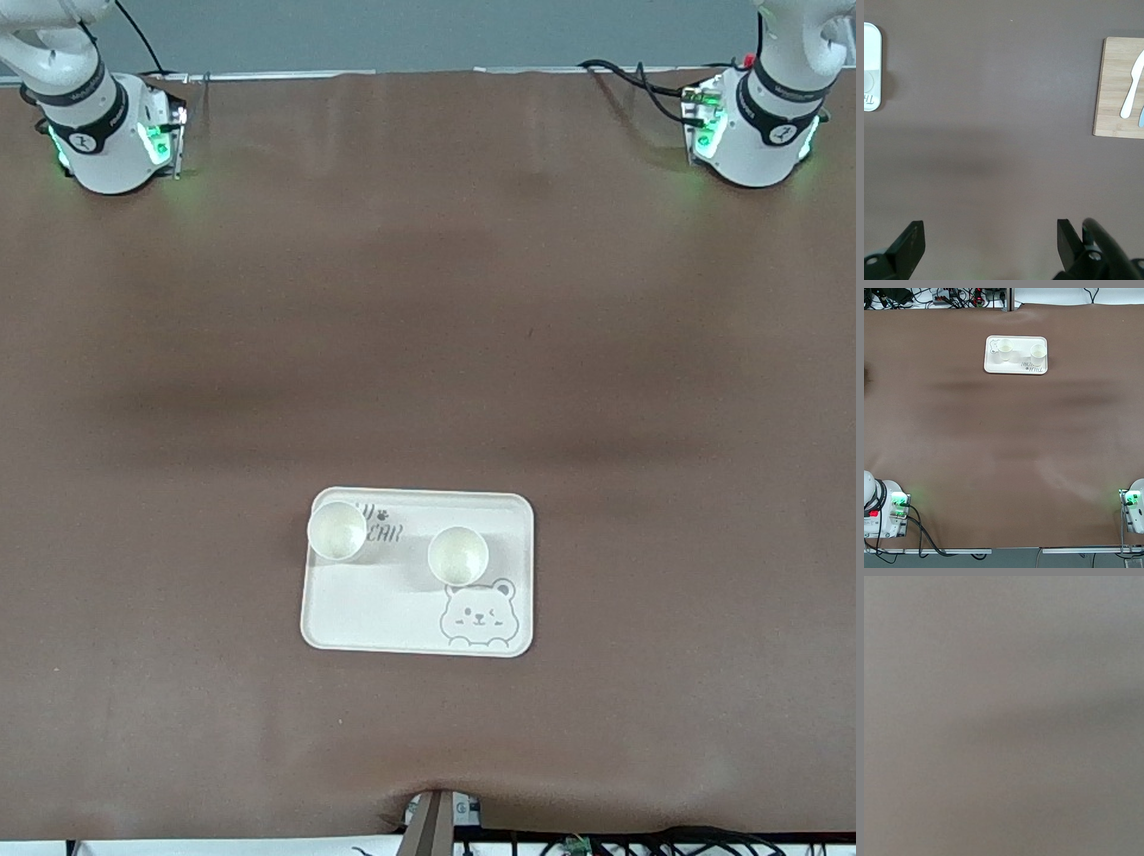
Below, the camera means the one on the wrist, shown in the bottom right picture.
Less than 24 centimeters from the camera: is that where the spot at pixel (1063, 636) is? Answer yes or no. no
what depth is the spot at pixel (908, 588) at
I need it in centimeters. 53.6
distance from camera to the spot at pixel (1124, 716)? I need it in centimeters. 60.6
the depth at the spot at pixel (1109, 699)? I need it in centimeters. 59.9
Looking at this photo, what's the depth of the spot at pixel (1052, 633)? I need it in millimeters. 574
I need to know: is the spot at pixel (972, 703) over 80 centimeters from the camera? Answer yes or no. no
